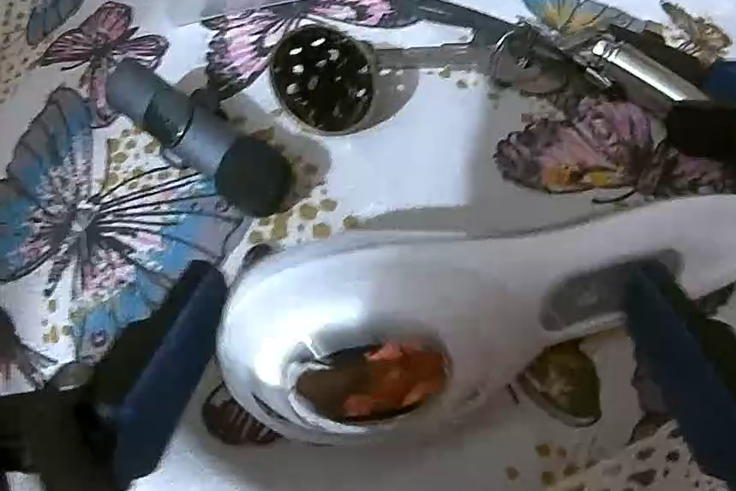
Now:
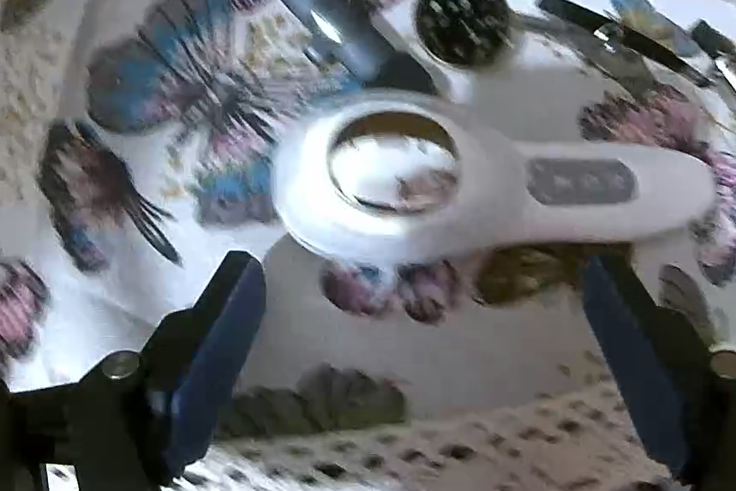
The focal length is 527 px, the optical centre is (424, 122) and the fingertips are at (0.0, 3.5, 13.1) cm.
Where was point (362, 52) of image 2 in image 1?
[208, 144]
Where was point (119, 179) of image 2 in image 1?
[3, 331]
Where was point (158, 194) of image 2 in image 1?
[41, 340]
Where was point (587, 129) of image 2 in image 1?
[505, 165]
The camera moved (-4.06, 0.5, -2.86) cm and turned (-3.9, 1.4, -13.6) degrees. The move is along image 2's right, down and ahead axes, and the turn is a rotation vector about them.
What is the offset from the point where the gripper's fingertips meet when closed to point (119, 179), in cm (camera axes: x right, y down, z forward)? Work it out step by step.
Same point in image 1: (3, 331)
Lens distortion: too large to triangulate
Depth ≈ 12.6 cm
Right of the camera ≈ -8.3 cm
Down from the camera ≈ 1.6 cm
Offset = (right, down, depth) − fingertips = (-8.3, 1.6, 12.6) − (0.0, 3.5, 13.1) = (-8.3, -1.9, -0.5) cm
Between the fingers? no
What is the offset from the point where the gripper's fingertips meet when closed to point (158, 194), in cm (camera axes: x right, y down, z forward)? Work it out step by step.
Same point in image 1: (41, 340)
Lens distortion: too large to triangulate
Depth ≈ 13.0 cm
Right of the camera ≈ -7.3 cm
Down from the camera ≈ 2.0 cm
Offset = (right, down, depth) − fingertips = (-7.3, 2.0, 13.0) − (0.0, 3.5, 13.1) = (-7.3, -1.5, -0.1) cm
Between the fingers? no
